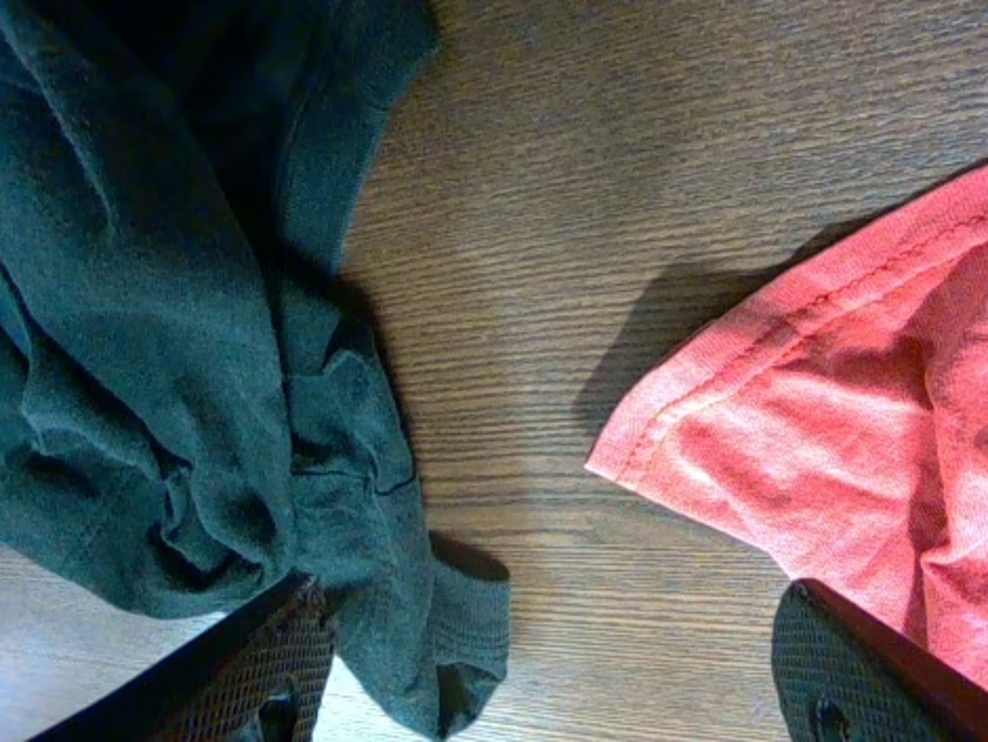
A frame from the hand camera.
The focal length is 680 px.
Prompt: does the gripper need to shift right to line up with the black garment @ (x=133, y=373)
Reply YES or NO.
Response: NO

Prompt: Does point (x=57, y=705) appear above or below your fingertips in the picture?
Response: Below

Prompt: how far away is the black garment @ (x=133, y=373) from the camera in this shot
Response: Approx. 15.4 centimetres

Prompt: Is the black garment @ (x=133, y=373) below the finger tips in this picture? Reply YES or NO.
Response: NO

